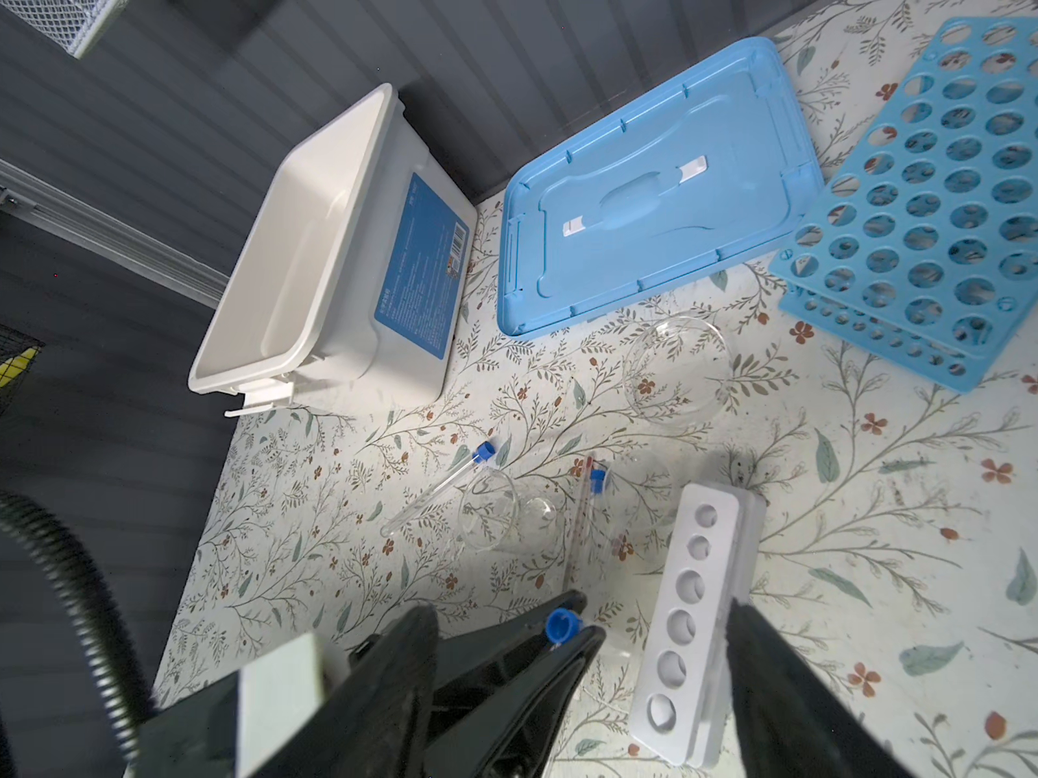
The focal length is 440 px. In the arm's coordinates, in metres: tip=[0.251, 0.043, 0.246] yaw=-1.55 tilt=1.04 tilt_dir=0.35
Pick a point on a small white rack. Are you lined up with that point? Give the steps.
Small white rack: at (695, 605)
Going straight down, the gripper lands at: (761, 624)
Offset right in the image ≈ -0.028 m
Offset up in the image ≈ 0.010 m
Image right, in the arm's axes = (cos(yaw), sin(yaw)) = (cos(-1.55), sin(-1.55)) = (0.021, -1.000)
Image up, in the arm's axes = (-sin(yaw), cos(yaw)) = (1.000, 0.021)
Move = offset right * image right + offset up * image up = -0.028 * (0.021, -1.000) + 0.010 * (1.000, 0.021) = (0.009, 0.028) m
Target = tip + move = (0.251, 0.043) + (0.009, 0.028) = (0.260, 0.071) m
Length of the move = sqrt(0.009^2 + 0.028^2) = 0.029 m
Lined up (within 0.02 m)? 0.029 >= 0.02, so no
